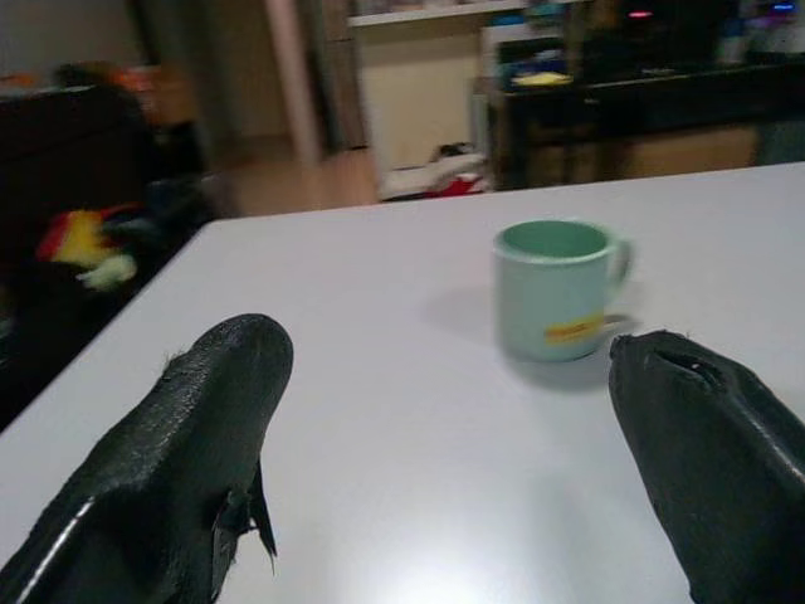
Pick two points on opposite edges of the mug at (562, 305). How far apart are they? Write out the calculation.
Real size ≈ 10.1 cm
Edge pixels: (562, 220), (562, 361)
Size in pixels = 361 - 220 = 141 px
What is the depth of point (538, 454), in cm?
28.7
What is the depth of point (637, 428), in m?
0.089
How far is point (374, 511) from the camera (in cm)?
26.4
